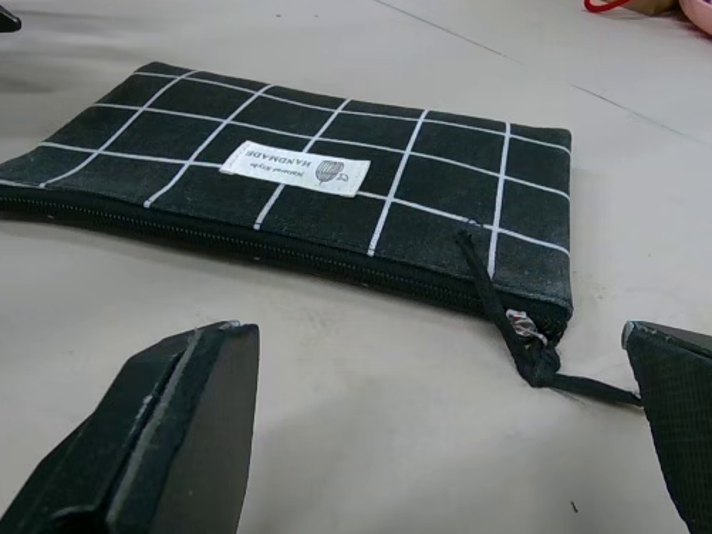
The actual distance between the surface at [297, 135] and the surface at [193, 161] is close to 4.5 centimetres.
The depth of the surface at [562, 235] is 19.9 centimetres.
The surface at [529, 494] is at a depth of 13.7 centimetres.
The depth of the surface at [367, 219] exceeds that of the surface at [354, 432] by 4.3 centimetres.
